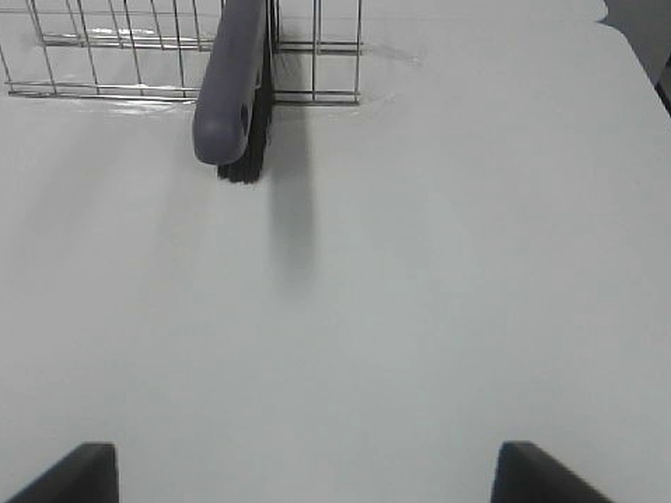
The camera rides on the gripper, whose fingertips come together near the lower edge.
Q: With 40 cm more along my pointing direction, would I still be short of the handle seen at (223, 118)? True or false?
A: false
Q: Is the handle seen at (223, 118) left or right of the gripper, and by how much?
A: left 3.6 cm
